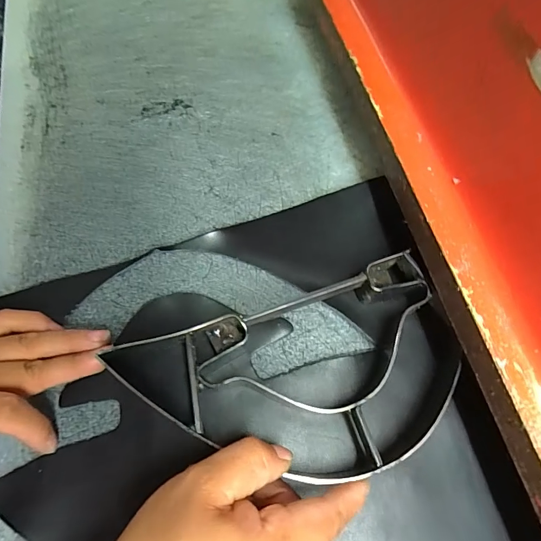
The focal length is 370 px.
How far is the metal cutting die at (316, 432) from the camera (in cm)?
24.2
